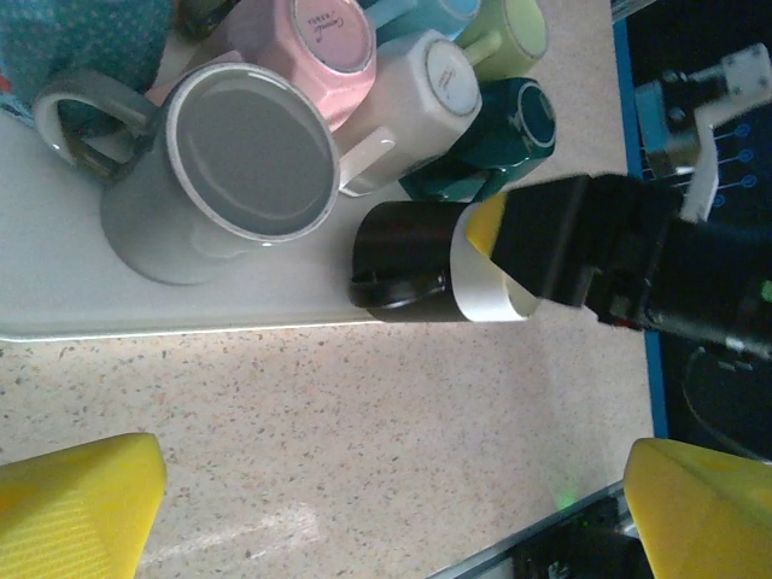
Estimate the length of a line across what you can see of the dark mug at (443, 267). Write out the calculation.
Real size ≈ 7.1 cm
Edges: (443, 204), (443, 321)
Size in the image = 321 - 204 = 117 px
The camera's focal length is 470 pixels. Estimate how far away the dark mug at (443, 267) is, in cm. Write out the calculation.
Depth = focal length × real size / size in the image = 470 × 7.1 / 117 = 28.5 cm
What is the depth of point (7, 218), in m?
0.223
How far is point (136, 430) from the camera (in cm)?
25.6
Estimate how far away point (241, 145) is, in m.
0.186
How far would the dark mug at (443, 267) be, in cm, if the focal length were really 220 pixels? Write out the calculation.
Depth = focal length × real size / size in the image = 220 × 7.1 / 117 = 13.4 cm
